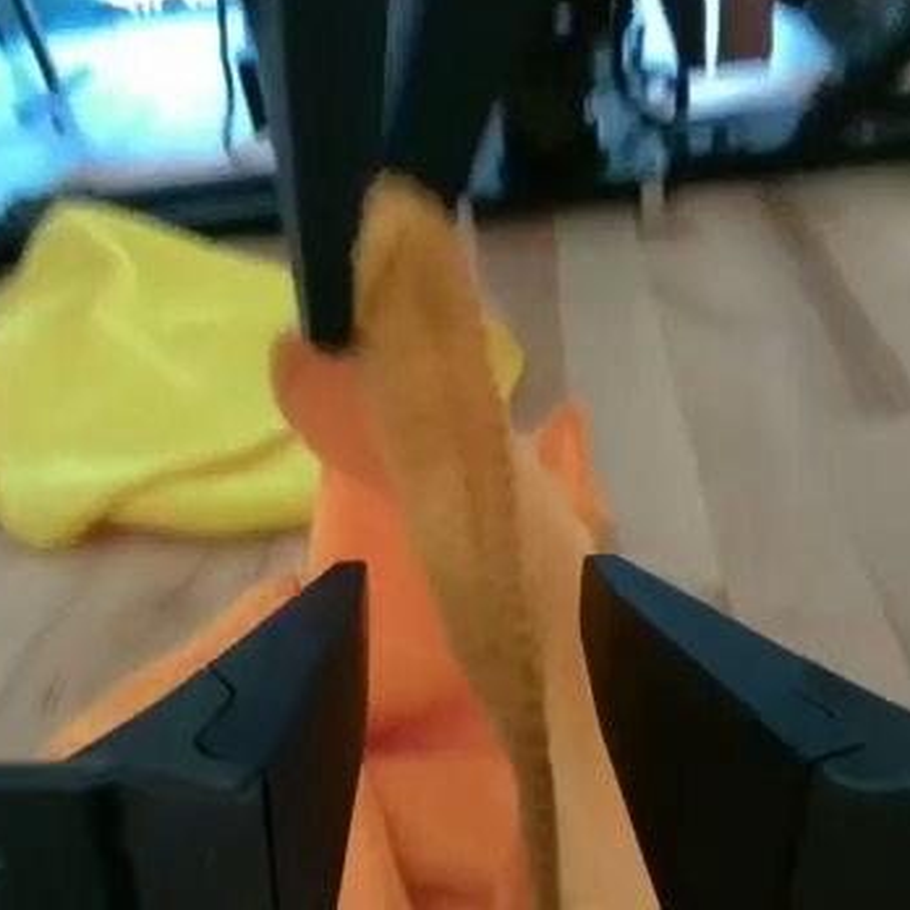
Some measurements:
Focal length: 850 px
what in-plane offset gets the end effector aligned with the narrow ridge at 461,492 in the wrist cam view
I need it in cm.

0.2 centimetres to the left, then 1.8 centimetres up

Tell me the distance from the camera to the narrow ridge at 461,492. I need it in cm.

9.5 centimetres

